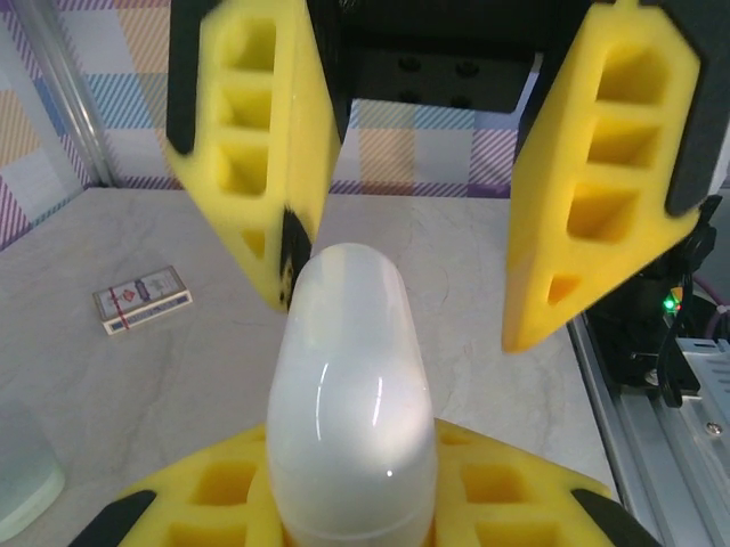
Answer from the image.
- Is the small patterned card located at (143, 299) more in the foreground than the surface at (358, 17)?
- no
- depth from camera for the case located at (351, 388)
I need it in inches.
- ~2.1 inches
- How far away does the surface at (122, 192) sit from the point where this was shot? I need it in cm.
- ~73.1 centimeters
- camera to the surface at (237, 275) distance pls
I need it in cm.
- ~52.7 centimeters
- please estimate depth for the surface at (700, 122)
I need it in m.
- ~0.073 meters
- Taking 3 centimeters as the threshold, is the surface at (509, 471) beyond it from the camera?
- yes
